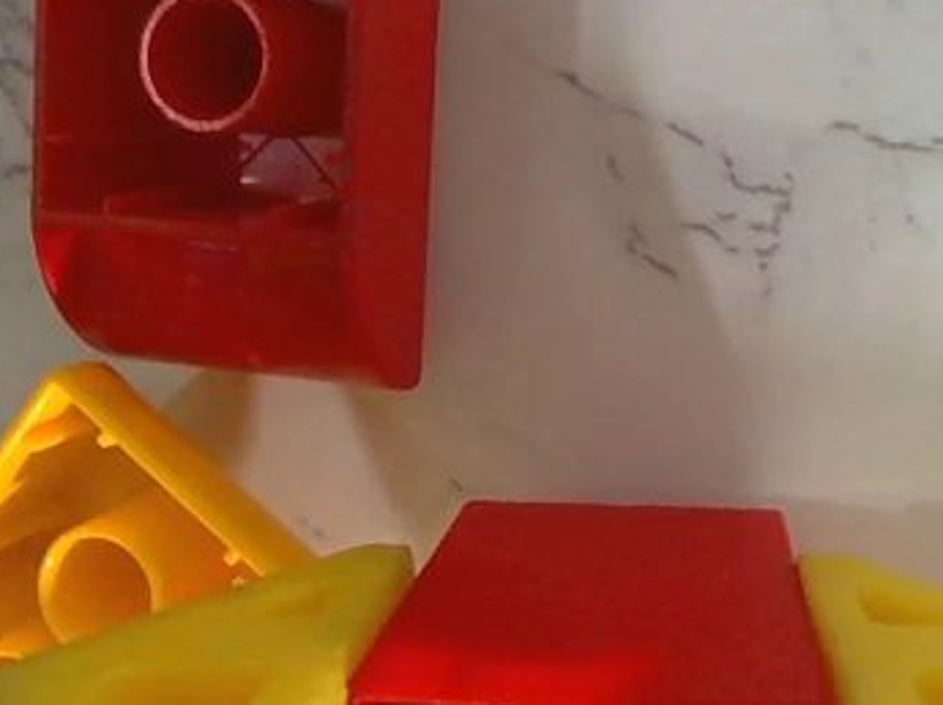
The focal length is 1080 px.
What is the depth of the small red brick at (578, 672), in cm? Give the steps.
Physical span: about 3.2 cm
Edges: (359, 672), (829, 672)
Span in the image = 829 - 359 = 470 px
Distance = focal length * physical span / span in the image = 1080 * 3.2 / 470 = 7.4 cm
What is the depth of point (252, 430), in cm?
11.9
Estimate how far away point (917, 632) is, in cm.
7.4
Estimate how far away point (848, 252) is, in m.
0.106
